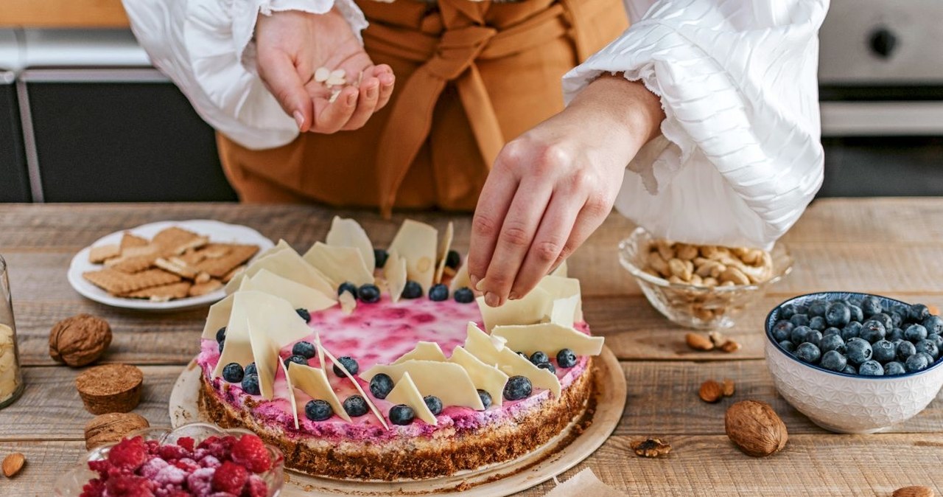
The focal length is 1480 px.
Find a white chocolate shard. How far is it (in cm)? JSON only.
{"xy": [435, 380], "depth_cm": 92.5}
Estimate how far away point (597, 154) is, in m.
0.877
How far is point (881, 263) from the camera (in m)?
1.193
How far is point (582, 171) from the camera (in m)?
0.864
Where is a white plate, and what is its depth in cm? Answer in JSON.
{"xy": [149, 232], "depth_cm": 122.3}
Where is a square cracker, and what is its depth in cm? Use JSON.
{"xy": [128, 280], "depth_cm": 112.2}
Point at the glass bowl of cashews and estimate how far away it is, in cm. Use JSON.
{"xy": [701, 278], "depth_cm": 107.8}
